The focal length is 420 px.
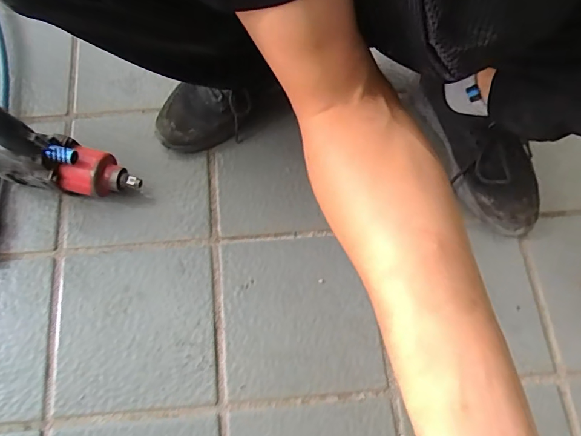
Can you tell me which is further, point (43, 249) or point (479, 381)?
point (43, 249)

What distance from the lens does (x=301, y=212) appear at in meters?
0.585

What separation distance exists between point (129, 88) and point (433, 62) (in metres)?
0.506

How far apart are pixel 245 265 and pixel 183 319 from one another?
105mm

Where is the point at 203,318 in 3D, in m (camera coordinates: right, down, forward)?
(-0.112, 0.128, 0.537)

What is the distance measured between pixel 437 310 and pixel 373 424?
35.0cm

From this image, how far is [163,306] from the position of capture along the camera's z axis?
0.540m

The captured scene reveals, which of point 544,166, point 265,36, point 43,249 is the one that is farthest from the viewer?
point 544,166

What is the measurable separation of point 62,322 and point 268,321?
262mm

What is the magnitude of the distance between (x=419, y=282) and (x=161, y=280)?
1.312 feet

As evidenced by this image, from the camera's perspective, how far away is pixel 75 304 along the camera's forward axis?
531 millimetres

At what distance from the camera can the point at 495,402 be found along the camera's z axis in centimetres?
20.1

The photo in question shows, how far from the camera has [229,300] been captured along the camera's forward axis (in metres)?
0.545

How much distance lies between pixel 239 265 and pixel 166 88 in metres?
0.292

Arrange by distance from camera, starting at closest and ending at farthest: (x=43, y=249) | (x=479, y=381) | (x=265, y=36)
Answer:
(x=479, y=381) → (x=265, y=36) → (x=43, y=249)

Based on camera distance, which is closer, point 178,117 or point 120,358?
point 120,358

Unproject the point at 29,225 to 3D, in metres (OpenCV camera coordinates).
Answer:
(-0.354, 0.010, 0.558)

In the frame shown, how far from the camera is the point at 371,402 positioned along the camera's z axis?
1.699 feet

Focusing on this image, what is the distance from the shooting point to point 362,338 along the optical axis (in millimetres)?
538

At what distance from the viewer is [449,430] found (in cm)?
19.8

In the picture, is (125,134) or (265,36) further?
(125,134)

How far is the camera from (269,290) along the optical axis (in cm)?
55.0

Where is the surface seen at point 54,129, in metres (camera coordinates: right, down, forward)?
(-0.346, -0.129, 0.604)
